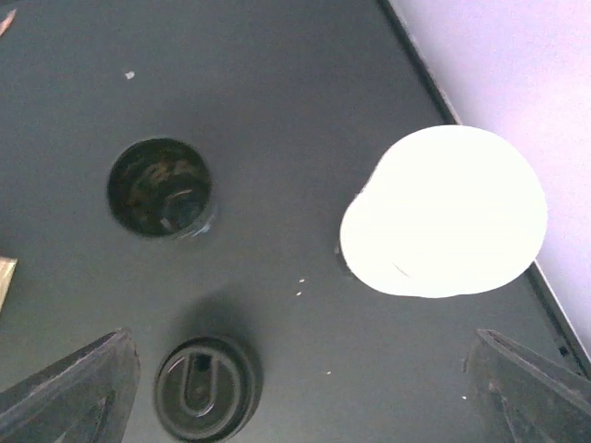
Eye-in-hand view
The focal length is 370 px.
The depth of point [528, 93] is 362 mm.
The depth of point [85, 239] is 376 mm.
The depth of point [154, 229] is 346 mm.
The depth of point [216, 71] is 425 mm.
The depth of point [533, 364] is 71 mm.
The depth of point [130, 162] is 307 mm.
